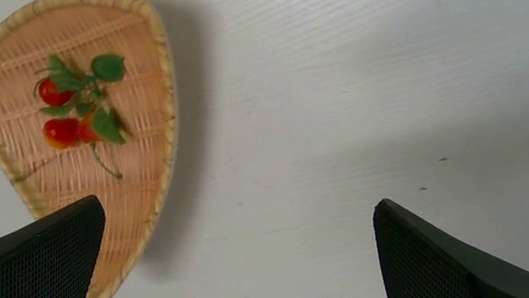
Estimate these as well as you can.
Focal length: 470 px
What forward advance puts the fingertips level with the red berry at column 55, row 98?
Estimated 17.1 centimetres.
Compute the distance between the fingertips and the shallow orange-tan woven basket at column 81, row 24.
Something like 23.7 centimetres.
How far left or right should I steer the arm to line up with the red berry at column 55, row 98?
Close to 14.7 centimetres to the left.
